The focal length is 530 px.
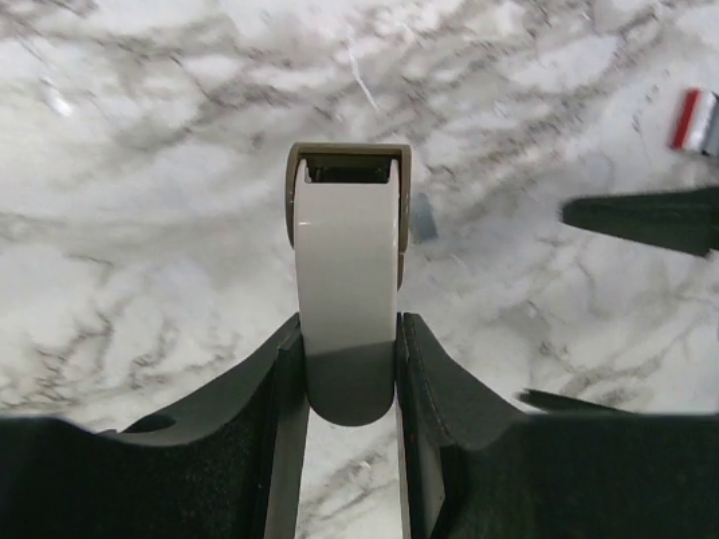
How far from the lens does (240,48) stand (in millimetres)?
225

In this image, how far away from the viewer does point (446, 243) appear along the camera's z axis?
11.17 inches

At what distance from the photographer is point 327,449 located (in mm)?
289

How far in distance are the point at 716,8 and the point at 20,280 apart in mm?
408

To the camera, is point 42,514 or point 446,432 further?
point 446,432

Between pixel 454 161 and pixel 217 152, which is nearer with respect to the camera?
pixel 217 152

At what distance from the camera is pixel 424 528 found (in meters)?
0.070

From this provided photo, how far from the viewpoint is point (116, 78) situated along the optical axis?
212 millimetres

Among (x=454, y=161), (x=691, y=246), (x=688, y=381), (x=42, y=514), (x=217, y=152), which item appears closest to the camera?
(x=42, y=514)

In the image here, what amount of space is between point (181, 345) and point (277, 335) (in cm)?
14.0

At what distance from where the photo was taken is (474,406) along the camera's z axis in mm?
80

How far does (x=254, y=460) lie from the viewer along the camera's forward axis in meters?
0.073

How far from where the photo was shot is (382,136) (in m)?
0.257

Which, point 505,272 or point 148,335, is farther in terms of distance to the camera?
point 505,272

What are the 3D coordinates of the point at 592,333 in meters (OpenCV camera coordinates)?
(0.153, 0.042, 0.339)

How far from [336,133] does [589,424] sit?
0.229m

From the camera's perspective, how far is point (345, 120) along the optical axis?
0.248 m

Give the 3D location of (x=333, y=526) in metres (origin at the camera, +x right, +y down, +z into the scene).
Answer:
(-0.015, 0.147, 0.303)

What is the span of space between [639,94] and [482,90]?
0.112m

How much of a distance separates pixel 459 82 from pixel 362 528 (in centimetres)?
25.7

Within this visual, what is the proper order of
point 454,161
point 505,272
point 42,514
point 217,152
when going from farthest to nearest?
point 505,272, point 454,161, point 217,152, point 42,514

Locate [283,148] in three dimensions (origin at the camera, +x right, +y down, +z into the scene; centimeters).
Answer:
(-3.5, -5.6, 24.2)

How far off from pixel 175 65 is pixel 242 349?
5.16 inches
